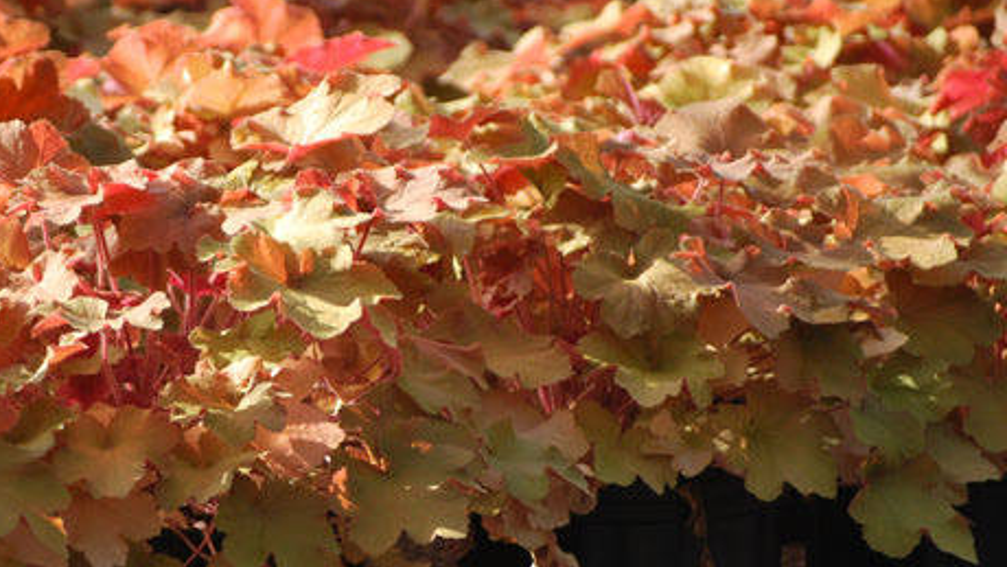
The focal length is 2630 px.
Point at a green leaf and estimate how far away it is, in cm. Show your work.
Location: (305, 283)
Edge pixels: (233, 270), (397, 296)
Size in pixels = sqrt((397 - 233)**2 + (296 - 270)**2) = 166 px
Actual size ~ 7.9 cm
Depth = focal length * actual size / size in pixels = 2630 * 7.9 / 166 = 125.2 cm
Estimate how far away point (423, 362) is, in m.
1.291
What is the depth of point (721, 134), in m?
1.408
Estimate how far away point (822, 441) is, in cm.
135.5
